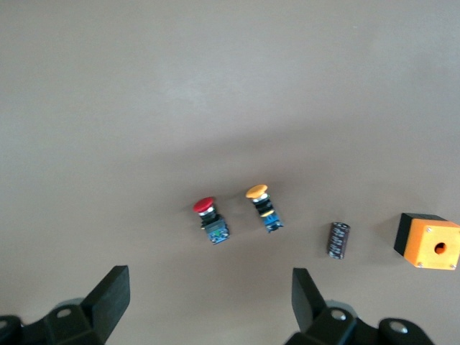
### If a bug swapped left and right in a detector, which object would it wrongly call the right one, the buttons at pixel (217, 230) or the small black cylinder at pixel (340, 239)?
the buttons

### Suppose the buttons at pixel (217, 230) and the small black cylinder at pixel (340, 239) swapped spots. In the image, which side of the buttons at pixel (217, 230) would the small black cylinder at pixel (340, 239) then be on: right or left?
left

